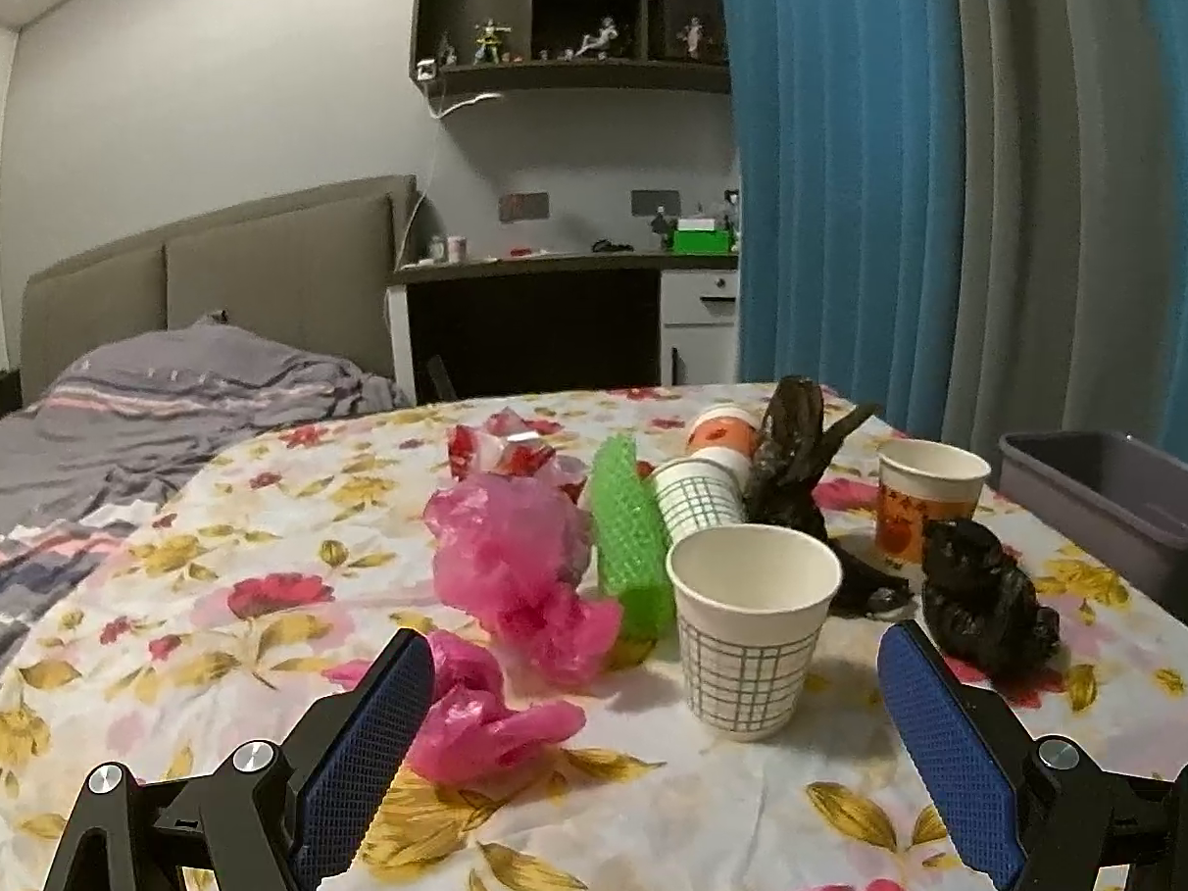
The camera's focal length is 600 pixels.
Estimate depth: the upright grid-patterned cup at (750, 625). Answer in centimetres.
21.8 cm.
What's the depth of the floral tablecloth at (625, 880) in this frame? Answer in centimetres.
17.8 cm.
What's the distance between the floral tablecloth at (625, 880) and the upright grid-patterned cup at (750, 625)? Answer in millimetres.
107 mm.
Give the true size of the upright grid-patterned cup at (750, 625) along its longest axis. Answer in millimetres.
94 mm.
